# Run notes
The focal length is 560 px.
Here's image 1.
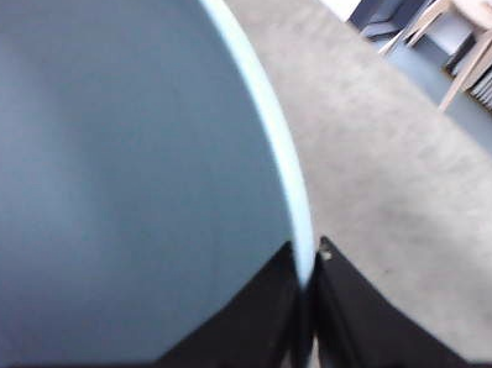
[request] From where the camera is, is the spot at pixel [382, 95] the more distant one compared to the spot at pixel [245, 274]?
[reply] yes
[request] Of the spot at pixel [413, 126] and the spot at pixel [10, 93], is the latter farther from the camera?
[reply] no
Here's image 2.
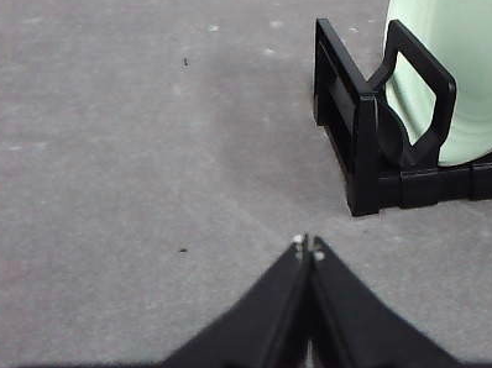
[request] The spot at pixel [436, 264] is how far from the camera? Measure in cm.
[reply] 29.0
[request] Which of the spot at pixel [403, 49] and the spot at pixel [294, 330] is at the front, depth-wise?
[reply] spot at pixel [294, 330]
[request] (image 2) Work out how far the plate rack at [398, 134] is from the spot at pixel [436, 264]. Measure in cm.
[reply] 9.7
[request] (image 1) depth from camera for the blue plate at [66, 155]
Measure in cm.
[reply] 18.2
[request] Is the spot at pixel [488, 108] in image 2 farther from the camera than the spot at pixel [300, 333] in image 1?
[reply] yes
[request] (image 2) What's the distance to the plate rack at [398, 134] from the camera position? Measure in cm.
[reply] 35.2
